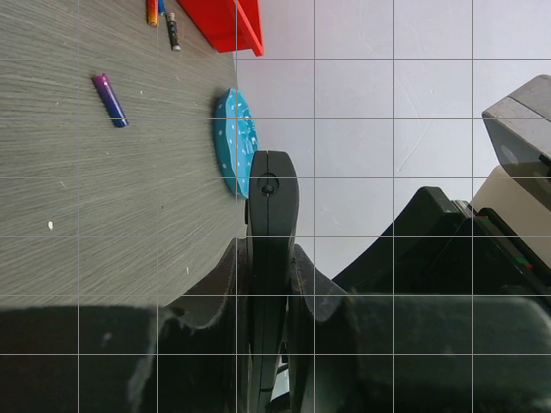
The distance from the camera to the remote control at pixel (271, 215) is 91mm.
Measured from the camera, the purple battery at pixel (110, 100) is 270mm away.
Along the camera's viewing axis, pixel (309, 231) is 767mm out.
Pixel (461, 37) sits 632mm from the camera.
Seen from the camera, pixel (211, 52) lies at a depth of 543mm.
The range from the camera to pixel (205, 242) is 436mm.
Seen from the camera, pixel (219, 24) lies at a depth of 479mm.
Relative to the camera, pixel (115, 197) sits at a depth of 275mm.
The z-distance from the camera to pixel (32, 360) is 30mm.
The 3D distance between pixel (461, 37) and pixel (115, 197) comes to 678mm.
